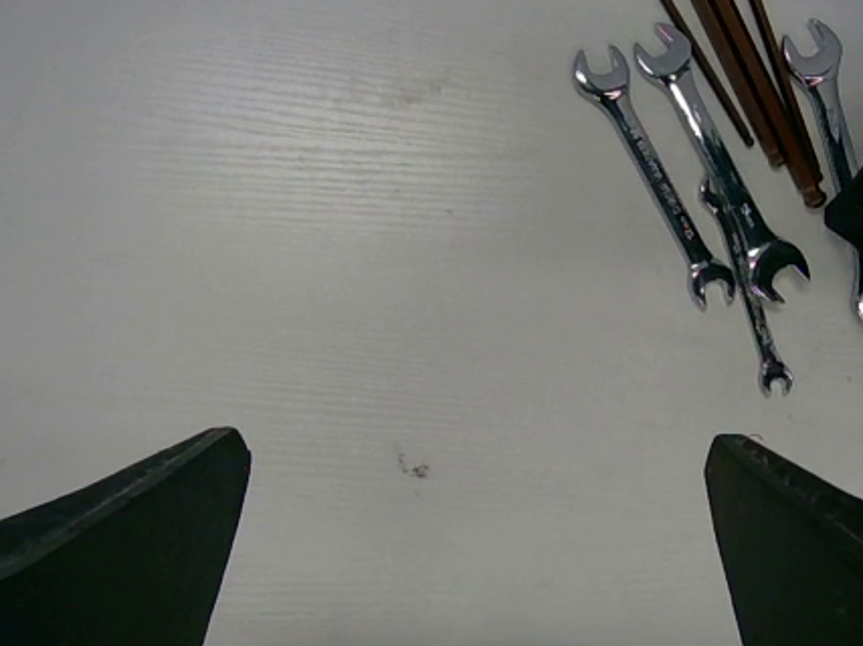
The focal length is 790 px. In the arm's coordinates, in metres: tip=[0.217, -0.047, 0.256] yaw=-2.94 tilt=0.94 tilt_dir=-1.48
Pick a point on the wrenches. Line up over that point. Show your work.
Wrenches: pixel (718, 168)
Where the gripper would land: (419, 416)
Offset right in the image ≈ 0.150 m
Offset up in the image ≈ 0.129 m
Image right, in the arm's axes = (cos(yaw), sin(yaw)) = (cos(-2.94), sin(-2.94)) = (-0.980, -0.200)
Image up, in the arm's axes = (-sin(yaw), cos(yaw)) = (0.200, -0.980)
Move = offset right · image right + offset up · image up = 0.150 · (-0.980, -0.200) + 0.129 · (0.200, -0.980) = (-0.121, -0.156) m
Target = tip + move = (0.217, -0.047) + (-0.121, -0.156) = (0.096, -0.203) m
Length of the move = √((-0.121)² + (-0.156)²) = 0.197 m
Lined up to begin with (within 0.02 m)? 0.197 ≥ 0.02, so no
